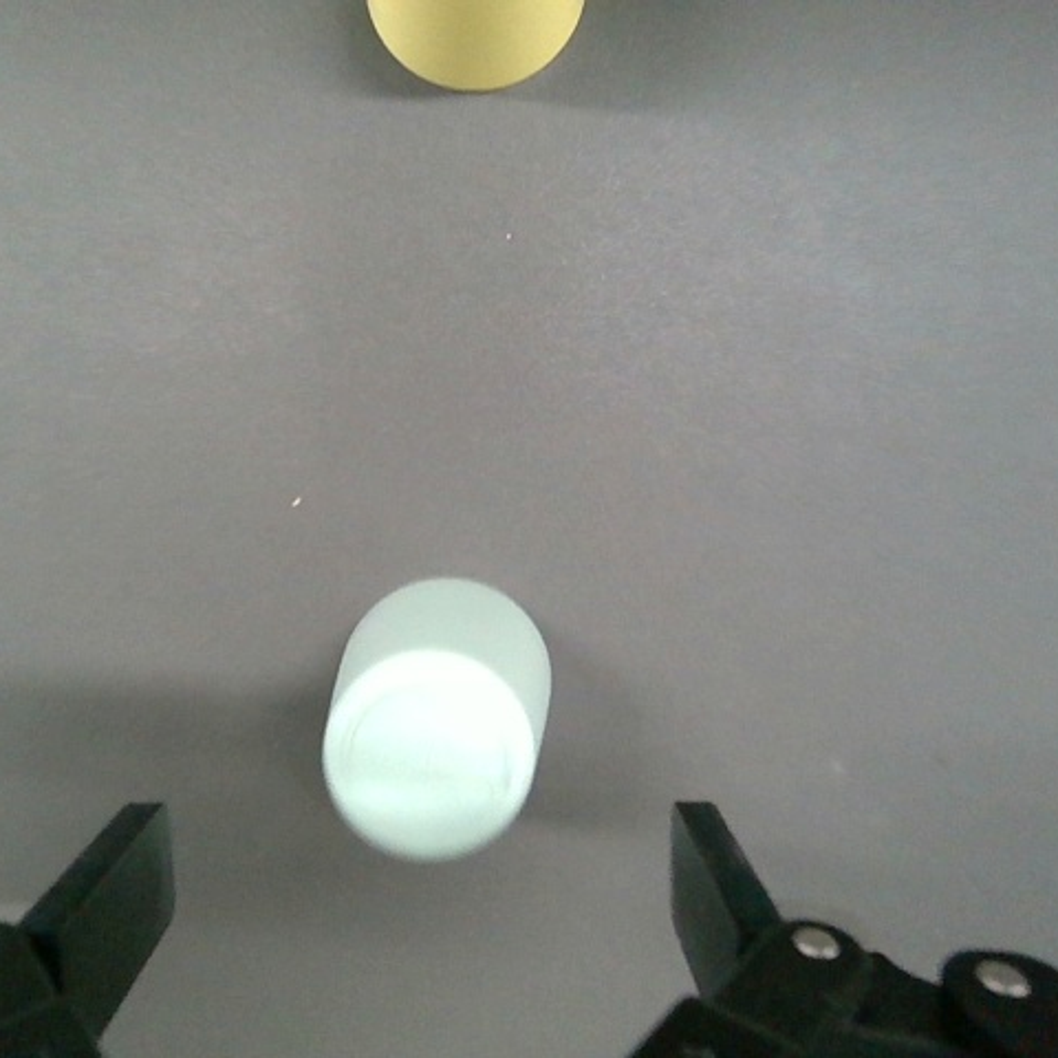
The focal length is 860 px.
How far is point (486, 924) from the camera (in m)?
0.31
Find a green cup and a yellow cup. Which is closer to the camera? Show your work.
Green cup: at (433, 748), depth ≈ 21.4 cm
Yellow cup: at (479, 34), depth ≈ 26.3 cm
Comparison: 21.4 < 26.3
Closer: green cup
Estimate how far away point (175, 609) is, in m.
0.31
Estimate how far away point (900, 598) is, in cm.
29.9
